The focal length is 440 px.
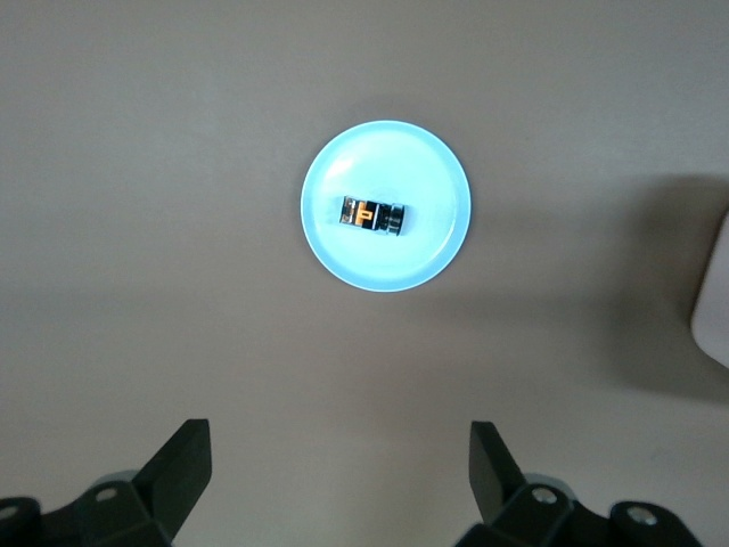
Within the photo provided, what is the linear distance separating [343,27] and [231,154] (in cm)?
18.2

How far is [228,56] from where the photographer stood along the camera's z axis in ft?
1.562

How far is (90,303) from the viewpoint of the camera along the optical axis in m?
0.546

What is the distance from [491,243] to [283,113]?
276 mm

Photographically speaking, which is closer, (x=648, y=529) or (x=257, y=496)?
(x=648, y=529)

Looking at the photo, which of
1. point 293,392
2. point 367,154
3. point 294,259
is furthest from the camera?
point 293,392

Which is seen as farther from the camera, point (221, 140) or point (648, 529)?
point (221, 140)

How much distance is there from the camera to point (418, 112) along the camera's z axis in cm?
47.9

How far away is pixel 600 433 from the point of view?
1.799 ft

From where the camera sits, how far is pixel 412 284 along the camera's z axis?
0.506 meters

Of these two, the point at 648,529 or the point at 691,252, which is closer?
the point at 648,529

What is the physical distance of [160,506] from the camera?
0.380ft

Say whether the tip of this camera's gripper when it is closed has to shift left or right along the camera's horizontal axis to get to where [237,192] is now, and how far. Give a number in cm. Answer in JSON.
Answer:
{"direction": "left", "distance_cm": 14.0}

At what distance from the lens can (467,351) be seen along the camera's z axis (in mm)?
535

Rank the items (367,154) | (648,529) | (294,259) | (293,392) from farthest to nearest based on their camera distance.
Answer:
(293,392)
(294,259)
(367,154)
(648,529)

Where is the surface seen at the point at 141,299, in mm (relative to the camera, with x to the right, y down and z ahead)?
(-279, 26, 541)

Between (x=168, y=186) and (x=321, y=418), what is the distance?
339 millimetres

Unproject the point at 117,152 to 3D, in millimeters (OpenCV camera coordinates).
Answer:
(-288, -145, 504)

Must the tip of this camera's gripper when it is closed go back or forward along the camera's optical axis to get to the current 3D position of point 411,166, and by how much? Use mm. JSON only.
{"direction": "forward", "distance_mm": 319}

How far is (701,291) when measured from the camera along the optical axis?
49.2 centimetres

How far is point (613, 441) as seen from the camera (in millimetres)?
550

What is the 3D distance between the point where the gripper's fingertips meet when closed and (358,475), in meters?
0.459

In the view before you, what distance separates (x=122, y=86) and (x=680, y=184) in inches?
24.68

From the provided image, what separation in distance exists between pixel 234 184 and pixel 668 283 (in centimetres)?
51.2

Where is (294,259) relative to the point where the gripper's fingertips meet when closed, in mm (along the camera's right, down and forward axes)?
(-77, -85, 357)

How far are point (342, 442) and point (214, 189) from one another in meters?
0.351

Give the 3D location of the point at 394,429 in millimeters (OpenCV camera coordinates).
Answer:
(34, 192, 561)
